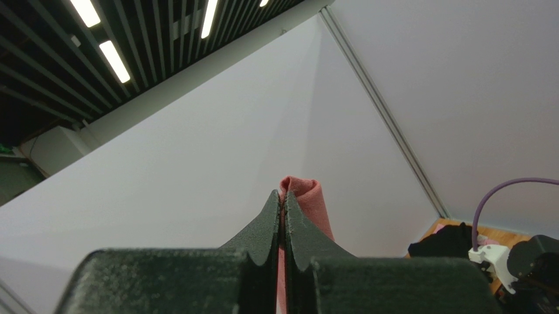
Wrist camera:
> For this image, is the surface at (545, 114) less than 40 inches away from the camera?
Yep.
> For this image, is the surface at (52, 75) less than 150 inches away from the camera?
Yep.
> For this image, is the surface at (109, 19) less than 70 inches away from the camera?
Nope.
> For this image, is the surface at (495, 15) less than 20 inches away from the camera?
Nope.
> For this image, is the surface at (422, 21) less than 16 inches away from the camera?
Nope.
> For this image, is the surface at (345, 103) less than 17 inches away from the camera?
Nope.
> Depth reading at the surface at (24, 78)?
Roughly 99.3 inches.
